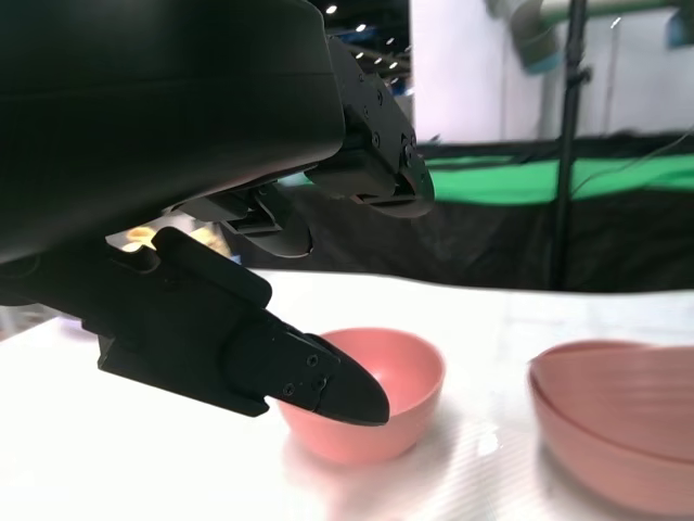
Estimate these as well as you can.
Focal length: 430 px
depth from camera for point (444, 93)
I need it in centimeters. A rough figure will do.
193 cm.
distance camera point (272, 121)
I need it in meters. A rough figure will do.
0.07 m.
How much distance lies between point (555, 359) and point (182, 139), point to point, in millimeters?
276 mm.
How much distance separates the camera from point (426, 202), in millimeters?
138 mm.
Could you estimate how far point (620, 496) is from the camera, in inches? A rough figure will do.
9 in.
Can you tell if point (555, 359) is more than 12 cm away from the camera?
Yes.
